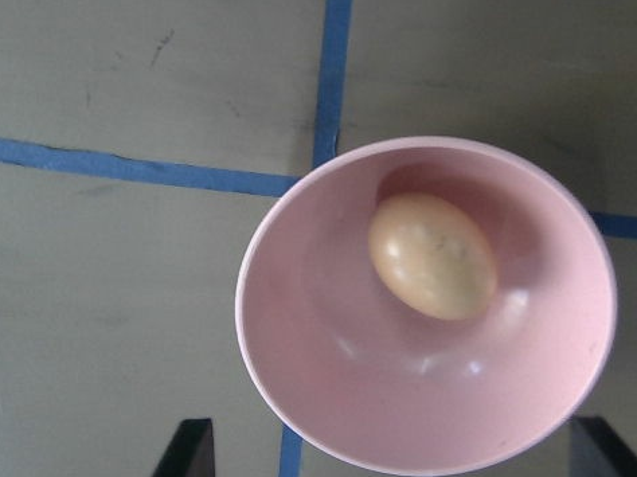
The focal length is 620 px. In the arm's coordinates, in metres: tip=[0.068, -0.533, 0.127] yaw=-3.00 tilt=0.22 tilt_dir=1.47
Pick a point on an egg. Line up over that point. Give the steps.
Egg: pixel (433, 254)
Where the gripper would land: (382, 284)
Gap right in the picture ≈ 0.019 m
Gap up in the picture ≈ 0.015 m
Picture right, in the arm's axes = (cos(yaw), sin(yaw)) = (cos(-3.00), sin(-3.00)) = (-0.990, -0.141)
Picture up, in the arm's axes = (-sin(yaw), cos(yaw)) = (0.141, -0.990)
Move = gap right · picture right + gap up · picture up = 0.019 · (-0.990, -0.141) + 0.015 · (0.141, -0.990) = (-0.017, -0.018) m
Goal = tip + move = (0.068, -0.533) + (-0.017, -0.018) = (0.051, -0.551) m
Distance to move = √((-0.017)² + (-0.018)²) = 0.025 m
Lined up before the move (within 0.02 m)? 0.025 ≥ 0.02, so no
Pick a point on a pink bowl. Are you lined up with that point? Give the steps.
Pink bowl: pixel (348, 399)
Where the gripper would land: (382, 284)
Gap right in the picture ≈ -0.014 m
Gap up in the picture ≈ -0.050 m
Picture right, in the arm's axes = (cos(yaw), sin(yaw)) = (cos(-3.00), sin(-3.00)) = (-0.990, -0.141)
Picture up, in the arm's axes = (-sin(yaw), cos(yaw)) = (0.141, -0.990)
Move = gap right · picture right + gap up · picture up = -0.014 · (-0.990, -0.141) + (-0.050) · (0.141, -0.990) = (0.007, 0.051) m
Goal = tip + move = (0.068, -0.533) + (0.007, 0.051) = (0.075, -0.482) m
Distance to move = √(0.007² + 0.051²) = 0.051 m
Lined up (within 0.02 m)? 0.051 ≥ 0.02, so no
